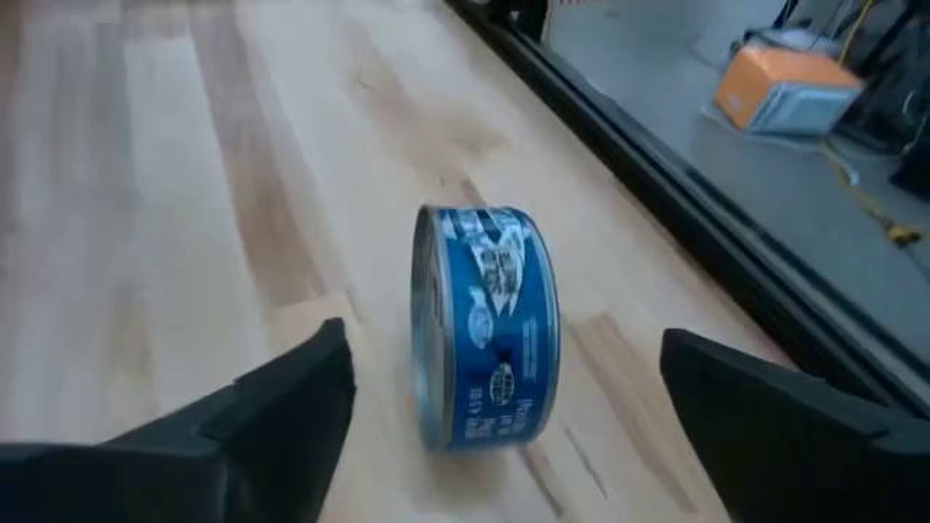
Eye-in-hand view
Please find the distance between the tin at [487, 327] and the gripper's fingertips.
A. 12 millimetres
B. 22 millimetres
B
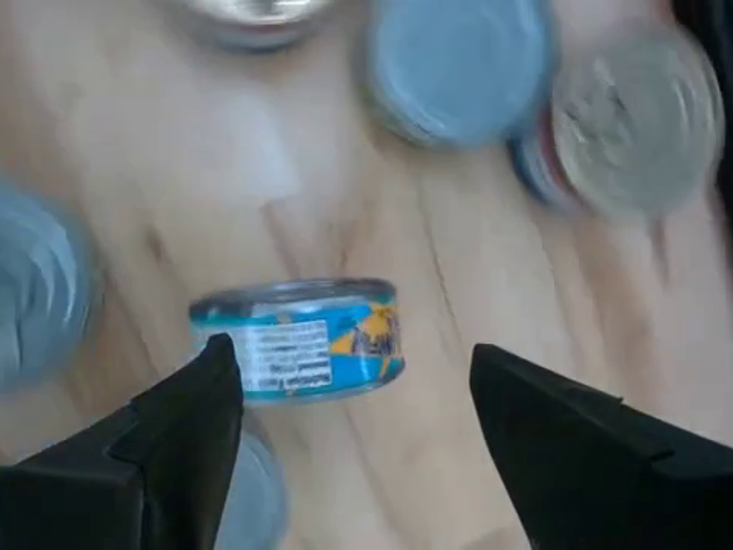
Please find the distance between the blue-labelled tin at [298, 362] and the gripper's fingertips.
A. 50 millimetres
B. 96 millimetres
A
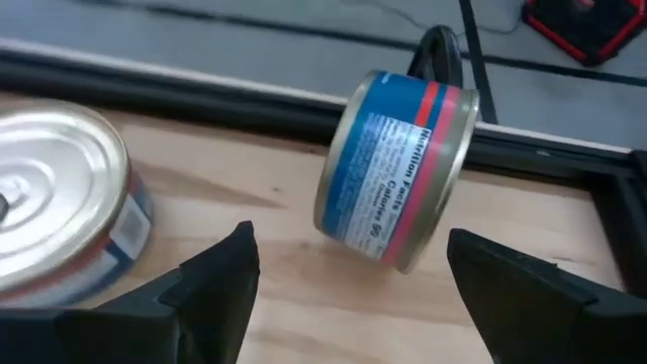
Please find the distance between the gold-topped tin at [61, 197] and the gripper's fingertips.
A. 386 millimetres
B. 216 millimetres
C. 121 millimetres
C
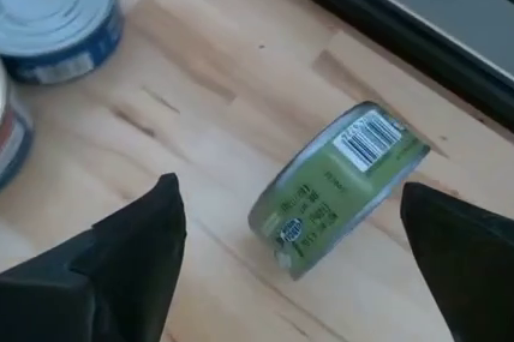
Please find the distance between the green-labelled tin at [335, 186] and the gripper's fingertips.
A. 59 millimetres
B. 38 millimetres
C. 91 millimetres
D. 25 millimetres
B
